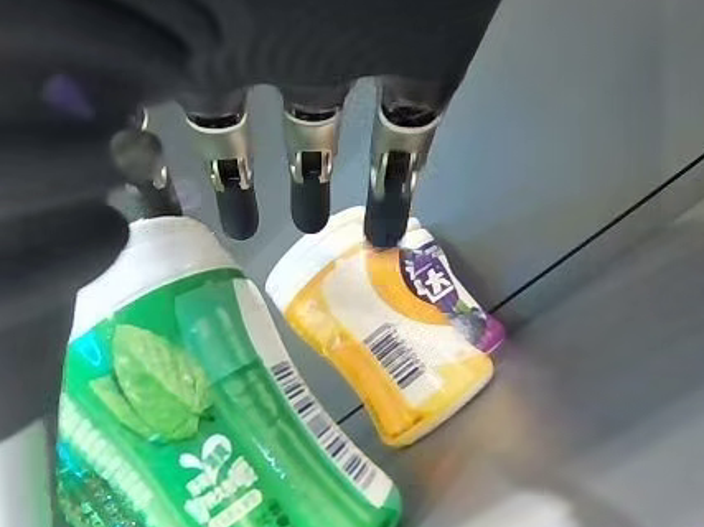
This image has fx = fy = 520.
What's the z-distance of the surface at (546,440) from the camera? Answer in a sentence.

Looking through the camera, the surface at (546,440) is about 11.7 cm away.

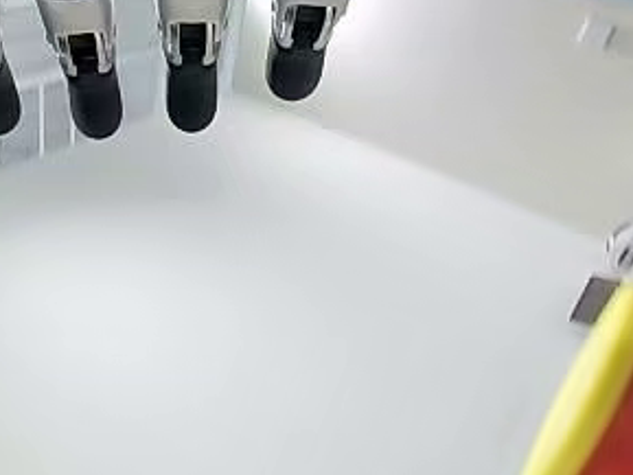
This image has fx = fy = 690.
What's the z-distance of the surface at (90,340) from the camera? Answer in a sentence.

Looking through the camera, the surface at (90,340) is about 128.1 cm away.

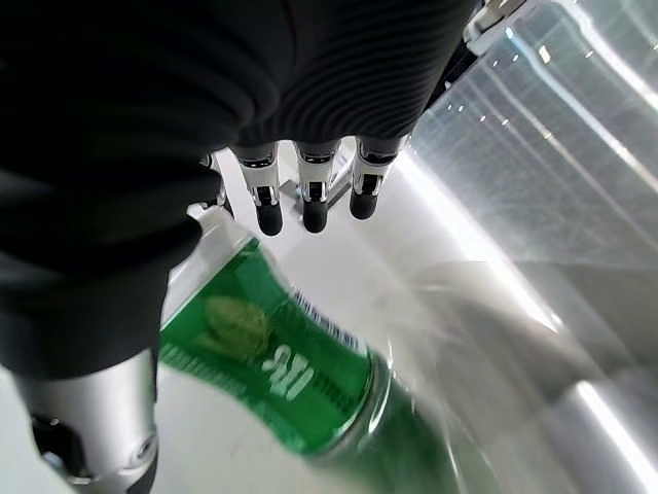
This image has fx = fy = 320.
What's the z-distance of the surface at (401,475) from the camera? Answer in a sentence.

Looking through the camera, the surface at (401,475) is about 15.0 cm away.

